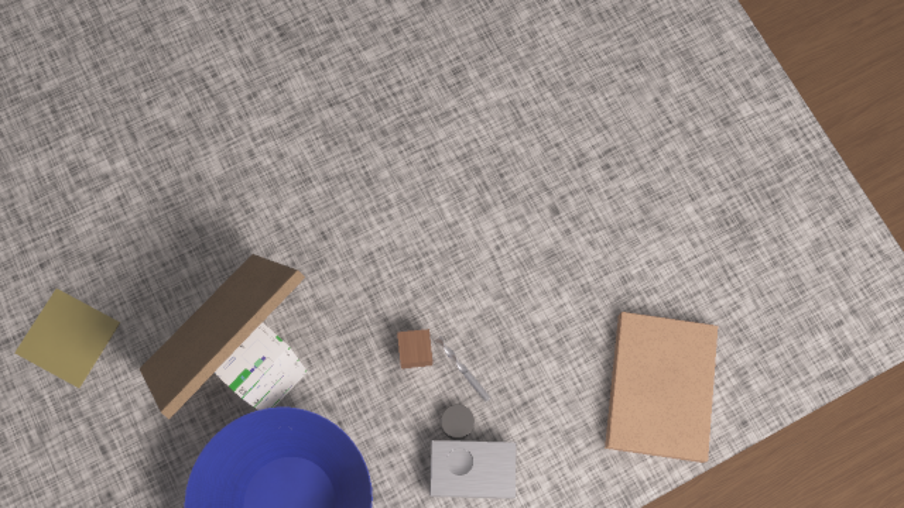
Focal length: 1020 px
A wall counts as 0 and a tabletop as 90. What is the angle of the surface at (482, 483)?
Roughly 90°.

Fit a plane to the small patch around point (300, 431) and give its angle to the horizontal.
Roughly 63°.

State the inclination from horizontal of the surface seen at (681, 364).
Roughly 0°.

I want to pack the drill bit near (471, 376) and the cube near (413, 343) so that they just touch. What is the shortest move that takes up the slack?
Roughly 0.2 inches.

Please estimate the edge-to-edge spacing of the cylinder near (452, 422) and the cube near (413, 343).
Roughly 2.0 inches.

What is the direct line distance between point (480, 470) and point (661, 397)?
Roughly 8.5 inches.

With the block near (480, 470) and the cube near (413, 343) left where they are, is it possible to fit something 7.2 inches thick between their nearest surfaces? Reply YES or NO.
NO.

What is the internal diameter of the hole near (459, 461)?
Roughly 1.1 inches.

